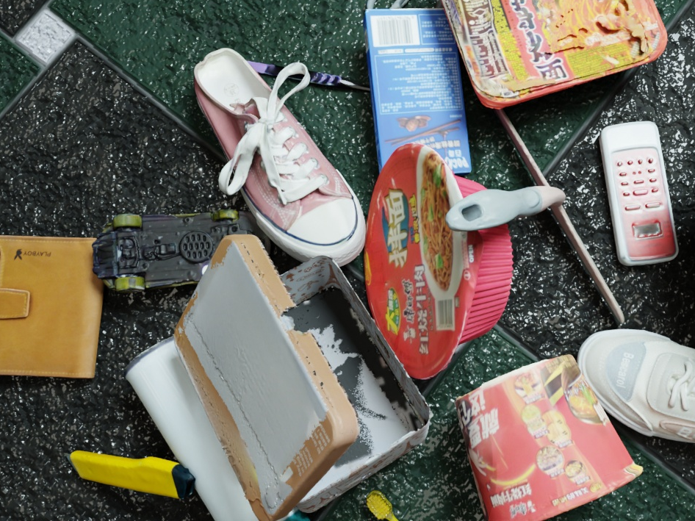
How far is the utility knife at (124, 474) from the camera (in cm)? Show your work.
Edge pixels: (69, 459), (194, 482)
True size across the line of sight ≈ 11.0 cm
Apparent size = √((194 - 69)² + (482 - 459)²) = 127 px
Focal length ≈ 670 px
Distance from the camera = focal length × true size / apparent size = 670 × 11.0 / 127 = 58.0 cm
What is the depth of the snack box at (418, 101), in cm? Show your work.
Edge pixels: (438, 8), (456, 174)
True size across the line of sight ≈ 15.6 cm
Apparent size = √((456 - 438)² + (174 - 8)²) = 167 px
Distance from the camera = focal length × true size / apparent size = 670 × 15.6 / 167 = 62.6 cm
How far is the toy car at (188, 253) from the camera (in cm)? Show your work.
Edge pixels: (93, 254), (270, 245)
True size across the line of sight ≈ 16.4 cm
Apparent size = √((270 - 93)² + (254 - 245)²) = 177 px
Distance from the camera = focal length × true size / apparent size = 670 × 16.4 / 177 = 62.1 cm
